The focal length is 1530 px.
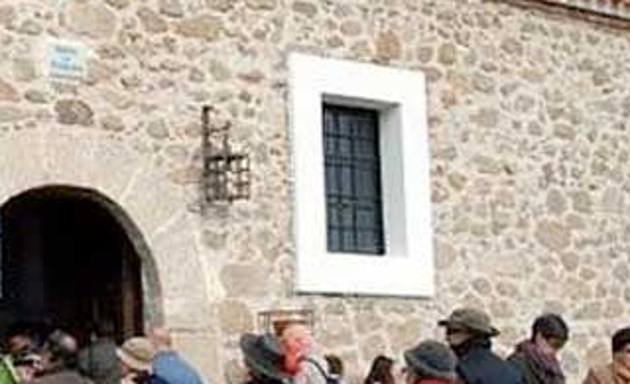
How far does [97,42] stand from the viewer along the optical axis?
10.4 m

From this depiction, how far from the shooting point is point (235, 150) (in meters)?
11.1

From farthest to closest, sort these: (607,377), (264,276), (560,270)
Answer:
1. (560,270)
2. (264,276)
3. (607,377)

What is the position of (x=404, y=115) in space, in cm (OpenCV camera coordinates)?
(71, -61, 1230)

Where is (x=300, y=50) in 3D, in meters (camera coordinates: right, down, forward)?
(-0.11, -1.07, 11.66)

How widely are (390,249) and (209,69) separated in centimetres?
226

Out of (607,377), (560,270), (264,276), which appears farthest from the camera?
(560,270)

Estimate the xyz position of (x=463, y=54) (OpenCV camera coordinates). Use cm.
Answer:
(123, -114, 1284)

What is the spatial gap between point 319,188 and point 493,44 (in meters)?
2.41

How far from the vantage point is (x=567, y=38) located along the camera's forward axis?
13761 millimetres

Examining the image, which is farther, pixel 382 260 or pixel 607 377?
pixel 382 260

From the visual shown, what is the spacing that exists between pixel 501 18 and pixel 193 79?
3.39 meters

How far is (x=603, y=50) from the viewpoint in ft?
46.2

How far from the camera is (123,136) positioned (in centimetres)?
1048

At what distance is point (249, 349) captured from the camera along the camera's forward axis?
6366mm

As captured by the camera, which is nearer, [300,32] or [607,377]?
[607,377]

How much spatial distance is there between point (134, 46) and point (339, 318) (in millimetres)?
2613

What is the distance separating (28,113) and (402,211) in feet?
11.3

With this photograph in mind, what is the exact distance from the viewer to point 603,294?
44.9ft

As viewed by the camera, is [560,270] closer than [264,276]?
No

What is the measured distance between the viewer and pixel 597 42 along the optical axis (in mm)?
14042

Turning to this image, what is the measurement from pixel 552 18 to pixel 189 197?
438 centimetres

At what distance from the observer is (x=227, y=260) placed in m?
11.0
